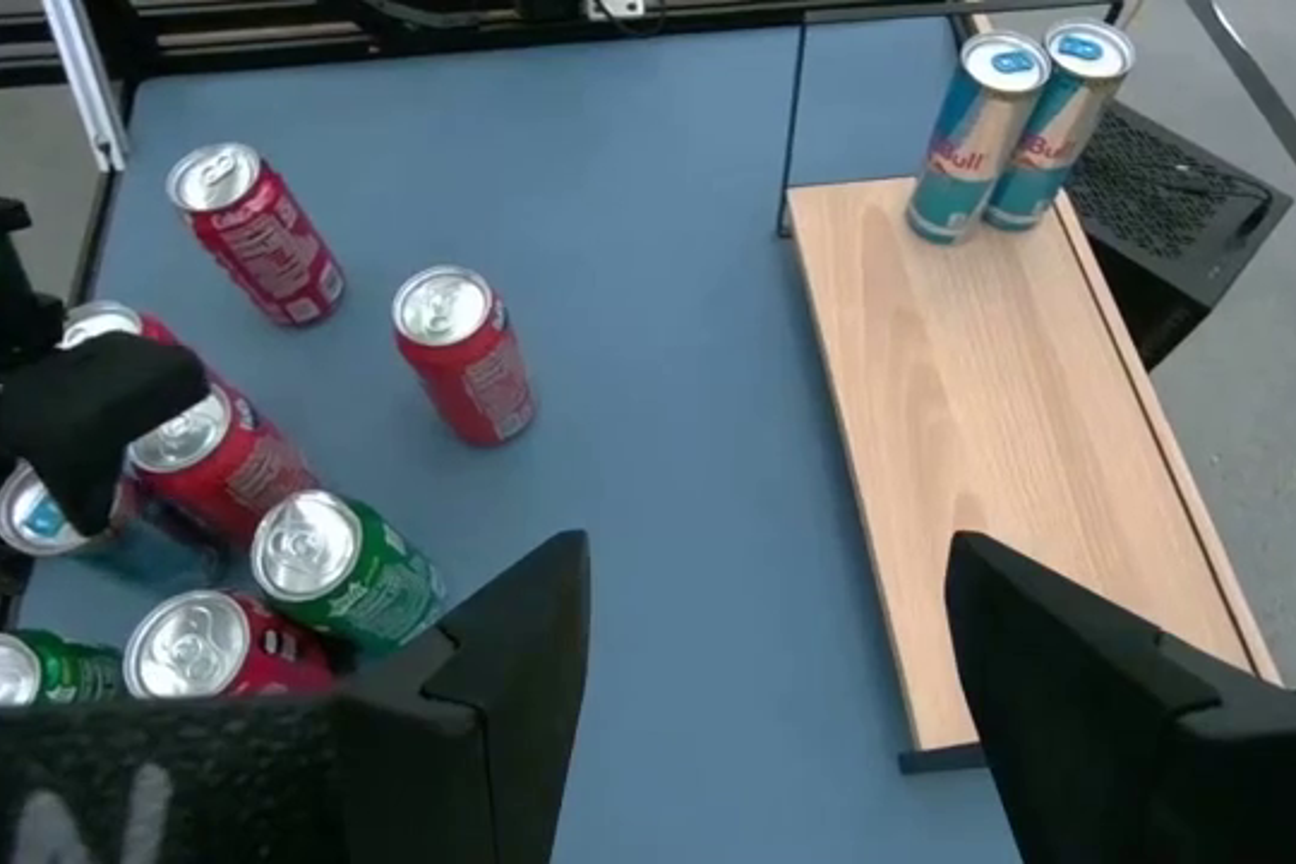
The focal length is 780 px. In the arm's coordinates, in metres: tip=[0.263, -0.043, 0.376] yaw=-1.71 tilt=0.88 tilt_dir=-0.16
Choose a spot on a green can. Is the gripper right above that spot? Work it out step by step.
Green can: at (346, 577)
Where the gripper would land: (713, 797)
Error right in the image ~ -0.172 m
Error up in the image ~ 0.082 m
Image right, in the arm's axes = (cos(yaw), sin(yaw)) = (cos(-1.71), sin(-1.71)) = (-0.139, -0.990)
Image up, in the arm's axes = (-sin(yaw), cos(yaw)) = (0.990, -0.139)
Move = error right * image right + error up * image up = -0.172 * (-0.139, -0.990) + 0.082 * (0.990, -0.139) = (0.105, 0.159) m
Target = tip + move = (0.263, -0.043) + (0.105, 0.159) = (0.368, 0.116) m
Length of the move = sqrt(0.105**2 + 0.159**2) = 0.191 m
Lined up (within 0.02 m)? 0.191 >= 0.02, so no
